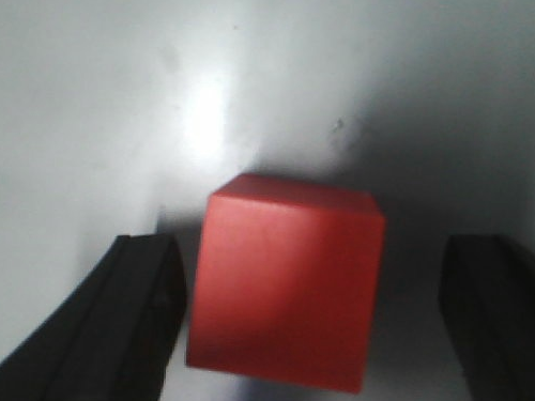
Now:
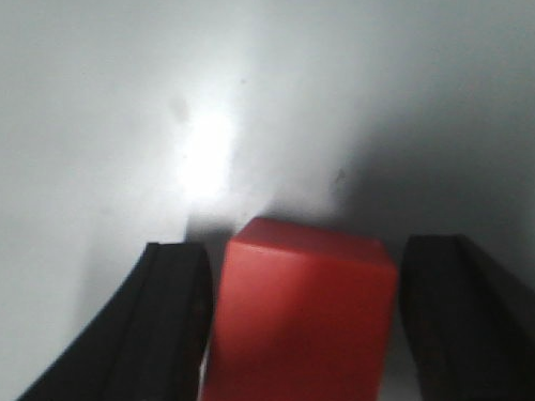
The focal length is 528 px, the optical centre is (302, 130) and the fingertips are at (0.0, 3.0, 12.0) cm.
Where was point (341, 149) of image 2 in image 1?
[340, 98]
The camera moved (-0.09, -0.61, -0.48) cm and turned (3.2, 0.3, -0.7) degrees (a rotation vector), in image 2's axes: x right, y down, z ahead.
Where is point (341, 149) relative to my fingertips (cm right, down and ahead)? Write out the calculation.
In image 1: (340, 98)
Lens distortion: small
With the camera's turn undone = (340, 98) rotated by (-3.2, -0.3, 0.7) degrees = (337, 128)
Shift in y = 128 - 149 = -21 px
Pixels from centre = 128 - 130 = -2 px
Depth = (focal length * move down - pixels from centre * move ahead) / shift = (528 * (-0.61) - (-2) * (-0.48)) / (-21) = (-322.08 - 0.96) / (-21) = -323.04 / (-21) = 15.4 cm
Right of the camera = (x - centre x) * depth / focal length = (341 - 302) * 15.4 / 528 = 1.1 cm
Down from the camera = (y - centre y) * depth / focal length = (149 - 130) * 15.4 / 528 = 0.6 cm
Offset = (right, down, depth) - fingertips = (1.1, 0.6, 15.4) - (0.0, 3.0, 12.0) = (1.1, -2.4, 3.4) cm
Between the fingers? no
